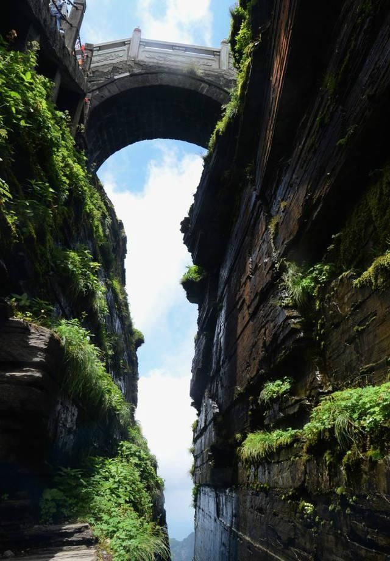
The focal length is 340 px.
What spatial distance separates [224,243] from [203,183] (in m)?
2.05

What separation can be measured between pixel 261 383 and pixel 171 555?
3750 millimetres

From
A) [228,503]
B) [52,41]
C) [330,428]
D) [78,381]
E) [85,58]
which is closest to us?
[330,428]

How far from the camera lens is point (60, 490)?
490 cm

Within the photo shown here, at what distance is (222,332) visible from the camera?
9.59 m

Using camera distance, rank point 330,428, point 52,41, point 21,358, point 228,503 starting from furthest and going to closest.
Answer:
point 52,41 → point 228,503 → point 21,358 → point 330,428

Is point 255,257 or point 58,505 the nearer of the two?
point 58,505

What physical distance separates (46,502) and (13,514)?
0.58 meters

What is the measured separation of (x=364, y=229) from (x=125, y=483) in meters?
5.76

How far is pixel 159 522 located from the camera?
8719 mm

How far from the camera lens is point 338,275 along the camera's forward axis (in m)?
4.33

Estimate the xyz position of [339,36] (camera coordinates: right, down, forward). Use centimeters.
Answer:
(201, -338, 479)

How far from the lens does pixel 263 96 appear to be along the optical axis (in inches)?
291

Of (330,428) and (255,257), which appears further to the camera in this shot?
(255,257)

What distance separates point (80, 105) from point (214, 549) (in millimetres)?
13424

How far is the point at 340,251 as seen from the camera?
4.35 meters

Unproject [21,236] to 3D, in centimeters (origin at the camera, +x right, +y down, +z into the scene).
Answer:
(-264, -67, 523)

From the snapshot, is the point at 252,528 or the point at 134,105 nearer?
the point at 252,528

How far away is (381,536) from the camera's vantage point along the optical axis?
8.30 ft

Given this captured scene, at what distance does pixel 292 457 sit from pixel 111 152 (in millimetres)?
15573

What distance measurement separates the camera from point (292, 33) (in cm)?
524

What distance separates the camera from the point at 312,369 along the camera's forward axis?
14.4 feet

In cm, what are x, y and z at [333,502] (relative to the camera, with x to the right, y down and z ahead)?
(127, 204, 317)
